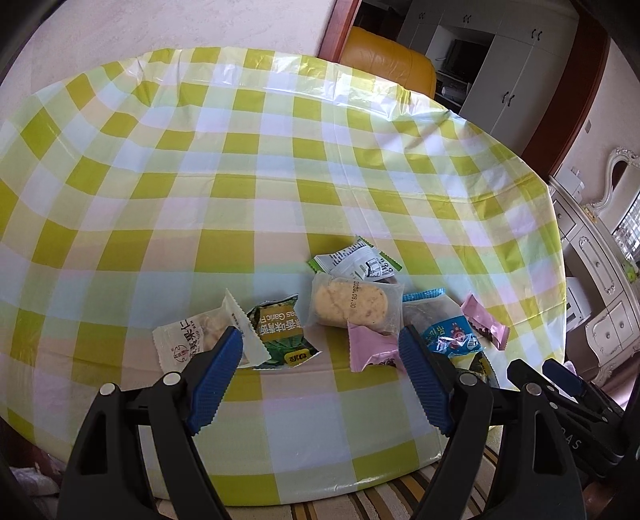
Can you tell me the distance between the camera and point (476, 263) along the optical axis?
324 millimetres

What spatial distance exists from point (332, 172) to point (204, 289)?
0.864 feet

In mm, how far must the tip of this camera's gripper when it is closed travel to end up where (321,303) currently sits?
64

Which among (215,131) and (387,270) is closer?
(387,270)

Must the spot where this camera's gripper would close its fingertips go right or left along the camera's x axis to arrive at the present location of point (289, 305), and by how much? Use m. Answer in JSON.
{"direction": "left", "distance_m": 0.023}

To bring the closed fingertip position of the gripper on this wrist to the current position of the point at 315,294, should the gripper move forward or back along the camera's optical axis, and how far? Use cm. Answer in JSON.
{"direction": "forward", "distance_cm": 7.1}

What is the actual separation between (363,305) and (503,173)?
44.8cm

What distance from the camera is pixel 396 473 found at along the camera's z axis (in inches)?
5.28

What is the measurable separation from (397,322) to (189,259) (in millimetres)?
190

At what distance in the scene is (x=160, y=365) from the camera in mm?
143

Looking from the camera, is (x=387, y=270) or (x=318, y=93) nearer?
(x=387, y=270)

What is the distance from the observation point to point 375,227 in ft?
1.01

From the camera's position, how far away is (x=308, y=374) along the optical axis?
0.570 ft

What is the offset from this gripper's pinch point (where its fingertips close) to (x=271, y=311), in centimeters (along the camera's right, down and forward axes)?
(-3.6, -0.2, 4.4)

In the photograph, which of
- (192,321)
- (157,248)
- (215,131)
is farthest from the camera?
(215,131)

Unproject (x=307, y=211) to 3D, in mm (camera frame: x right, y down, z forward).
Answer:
(-16, -67, 292)

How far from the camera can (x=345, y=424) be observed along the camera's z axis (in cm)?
15.5

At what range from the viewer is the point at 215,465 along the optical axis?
0.11m

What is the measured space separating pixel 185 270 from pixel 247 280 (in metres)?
0.06

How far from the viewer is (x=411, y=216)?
0.35 m

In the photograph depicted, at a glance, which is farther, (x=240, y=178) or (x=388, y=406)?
(x=240, y=178)

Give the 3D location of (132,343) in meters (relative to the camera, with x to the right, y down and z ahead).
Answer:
(-0.148, 0.060, 0.145)

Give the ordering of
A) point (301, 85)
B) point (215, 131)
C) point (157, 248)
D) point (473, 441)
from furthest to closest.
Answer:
point (301, 85), point (215, 131), point (157, 248), point (473, 441)

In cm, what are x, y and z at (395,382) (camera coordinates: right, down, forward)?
(6.2, 9.7, 18.5)

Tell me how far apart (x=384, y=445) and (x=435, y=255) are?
0.24 meters

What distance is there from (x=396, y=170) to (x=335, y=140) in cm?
12.4

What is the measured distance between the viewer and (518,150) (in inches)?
48.51
